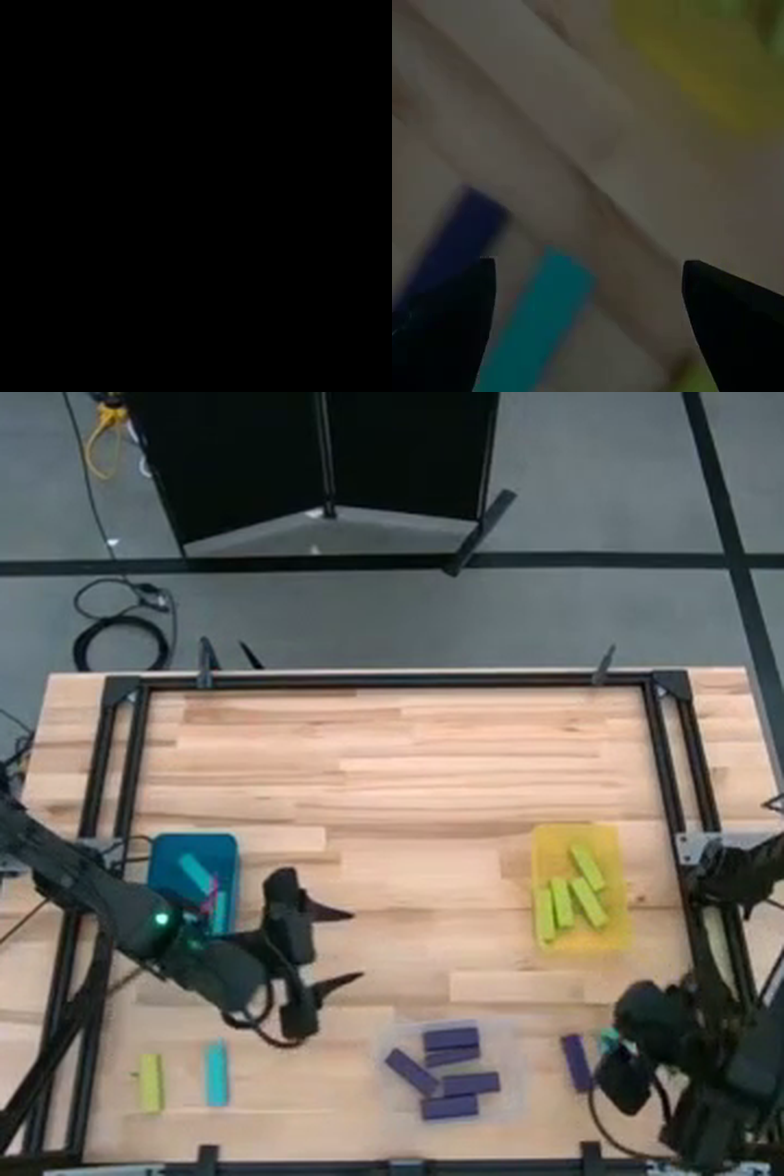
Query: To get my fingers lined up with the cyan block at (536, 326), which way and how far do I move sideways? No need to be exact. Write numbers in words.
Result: Left two centimetres.
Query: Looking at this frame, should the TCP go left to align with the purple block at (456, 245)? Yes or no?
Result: Yes.
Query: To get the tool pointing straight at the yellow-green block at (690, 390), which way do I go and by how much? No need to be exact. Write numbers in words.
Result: Right six centimetres, then down nine centimetres.
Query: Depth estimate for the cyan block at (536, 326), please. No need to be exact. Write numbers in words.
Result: Eighteen centimetres.
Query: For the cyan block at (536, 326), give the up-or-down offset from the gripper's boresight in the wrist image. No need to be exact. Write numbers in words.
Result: Down six centimetres.
